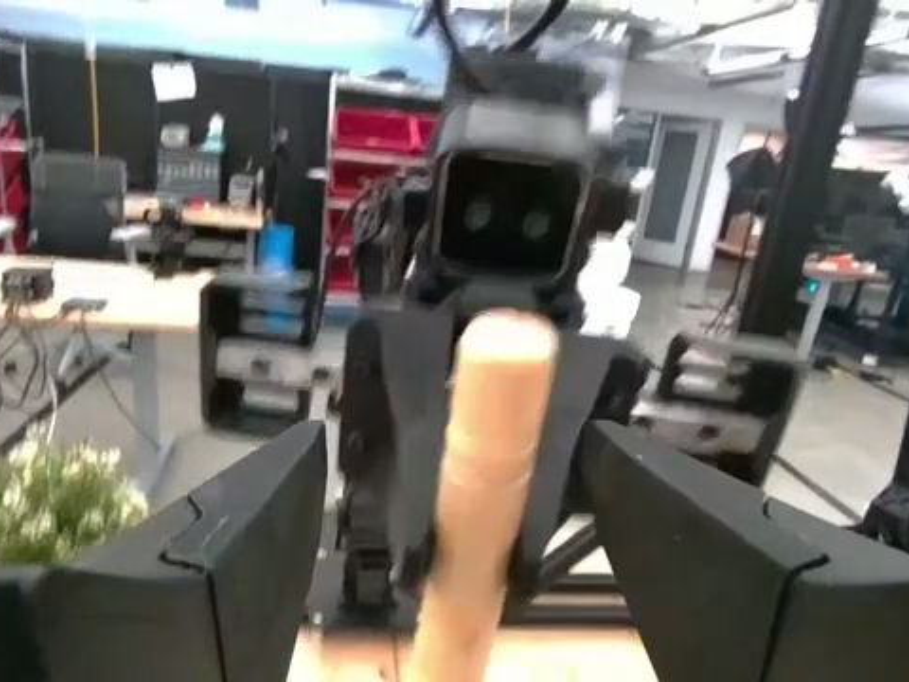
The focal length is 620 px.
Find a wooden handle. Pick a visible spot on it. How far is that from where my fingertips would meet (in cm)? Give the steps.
Where the fingertips would meet: pixel (461, 453), depth ≈ 11.0 cm
Wooden handle: pixel (510, 340), depth ≈ 10.6 cm
Ahead = object depth − fingertip depth = 10.6 − 11.0 = -0.4 cm
Right of the fingertips ≈ 0.8 cm
Down from the fingertips ≈ -2.0 cm
Straight-line distance = √(ahead² + right² + down²) = √((-0.4)² + 0.8² + (-2.0)²) = 2.2 cm
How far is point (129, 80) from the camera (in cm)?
442.9
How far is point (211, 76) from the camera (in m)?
4.467
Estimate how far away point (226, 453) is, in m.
2.703
